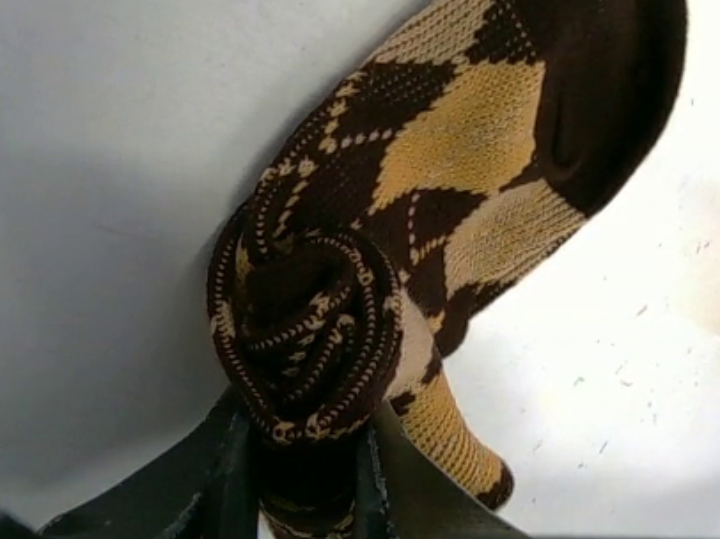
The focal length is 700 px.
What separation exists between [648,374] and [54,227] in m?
0.275

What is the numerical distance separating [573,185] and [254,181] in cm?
8.0

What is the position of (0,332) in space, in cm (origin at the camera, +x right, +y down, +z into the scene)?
(-6.4, 1.1, 12.1)

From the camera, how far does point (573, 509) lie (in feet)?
1.111

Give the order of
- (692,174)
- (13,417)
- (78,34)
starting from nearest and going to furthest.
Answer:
(78,34) < (13,417) < (692,174)

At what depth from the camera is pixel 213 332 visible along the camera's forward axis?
132 mm

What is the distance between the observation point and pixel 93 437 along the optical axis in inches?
5.61

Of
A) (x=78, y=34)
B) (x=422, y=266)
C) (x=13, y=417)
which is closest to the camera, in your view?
(x=78, y=34)

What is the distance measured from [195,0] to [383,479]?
8.3cm

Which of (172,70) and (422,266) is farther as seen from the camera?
(422,266)

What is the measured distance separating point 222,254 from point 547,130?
80 millimetres

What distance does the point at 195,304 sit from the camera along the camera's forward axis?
144 mm

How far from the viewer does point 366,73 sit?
139mm

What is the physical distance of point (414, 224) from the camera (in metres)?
0.158

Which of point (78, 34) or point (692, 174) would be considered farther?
point (692, 174)

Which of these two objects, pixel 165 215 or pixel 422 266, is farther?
pixel 422 266

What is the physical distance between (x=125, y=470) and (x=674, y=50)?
0.161 meters

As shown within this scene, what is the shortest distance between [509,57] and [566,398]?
167mm

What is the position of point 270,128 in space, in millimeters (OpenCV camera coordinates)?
(-18, -27, 137)

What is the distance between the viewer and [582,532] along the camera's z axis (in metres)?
0.361

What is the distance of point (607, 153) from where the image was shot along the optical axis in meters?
0.172

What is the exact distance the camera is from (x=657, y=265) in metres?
0.270

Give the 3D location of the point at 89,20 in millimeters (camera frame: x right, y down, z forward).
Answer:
(-42, -39, 109)
